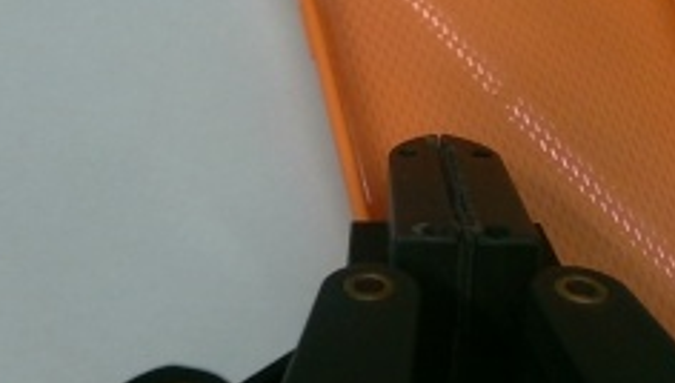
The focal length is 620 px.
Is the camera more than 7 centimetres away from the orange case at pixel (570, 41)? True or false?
True
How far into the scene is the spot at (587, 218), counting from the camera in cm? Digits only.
9.5
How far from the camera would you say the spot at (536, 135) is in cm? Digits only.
10.7
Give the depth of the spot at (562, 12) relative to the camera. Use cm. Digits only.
11.9
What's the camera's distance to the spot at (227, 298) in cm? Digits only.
11.6
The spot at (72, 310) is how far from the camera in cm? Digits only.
11.9
